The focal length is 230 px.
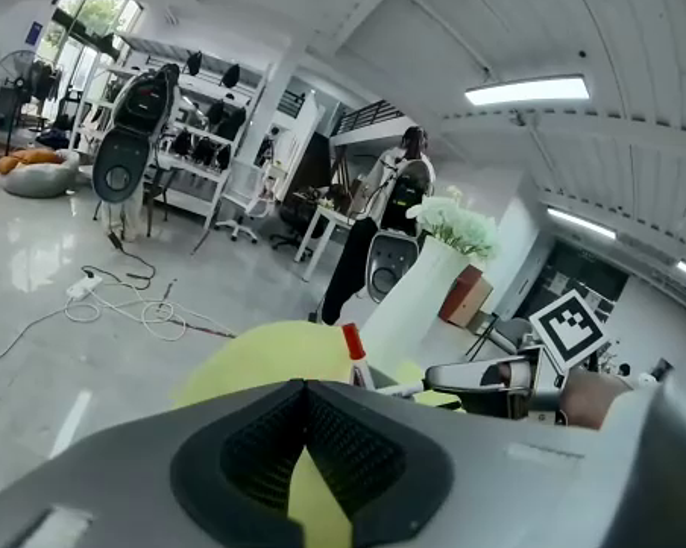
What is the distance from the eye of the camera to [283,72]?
2236mm

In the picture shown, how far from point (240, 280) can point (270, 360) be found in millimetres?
1602

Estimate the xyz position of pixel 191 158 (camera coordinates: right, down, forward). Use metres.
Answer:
(-1.565, -1.259, 1.960)

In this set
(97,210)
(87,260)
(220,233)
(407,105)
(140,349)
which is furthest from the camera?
(407,105)

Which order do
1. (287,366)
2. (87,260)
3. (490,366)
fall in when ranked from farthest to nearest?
(87,260)
(287,366)
(490,366)

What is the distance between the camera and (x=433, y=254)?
13.00 inches

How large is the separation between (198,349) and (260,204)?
1930mm

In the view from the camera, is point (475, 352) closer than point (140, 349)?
No

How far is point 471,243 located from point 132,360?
1.15 metres

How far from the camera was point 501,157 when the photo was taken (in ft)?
10.71

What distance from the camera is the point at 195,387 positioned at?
18.4 cm

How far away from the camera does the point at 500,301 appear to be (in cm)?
465.7

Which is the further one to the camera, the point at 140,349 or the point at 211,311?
the point at 211,311

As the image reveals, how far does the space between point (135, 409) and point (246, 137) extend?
2918 mm

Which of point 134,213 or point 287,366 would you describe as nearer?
point 287,366

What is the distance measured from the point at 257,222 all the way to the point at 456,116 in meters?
3.31

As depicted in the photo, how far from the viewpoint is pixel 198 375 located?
19.9 centimetres

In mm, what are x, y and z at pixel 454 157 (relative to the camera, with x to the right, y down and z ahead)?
(2229, -2246, 4113)

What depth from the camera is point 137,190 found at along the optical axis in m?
1.19

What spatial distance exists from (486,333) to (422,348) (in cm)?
92.2

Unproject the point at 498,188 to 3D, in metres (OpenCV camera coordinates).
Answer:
(2.615, -1.383, 3.446)

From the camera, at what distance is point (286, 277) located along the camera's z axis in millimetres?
2206

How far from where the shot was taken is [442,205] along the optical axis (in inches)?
11.65
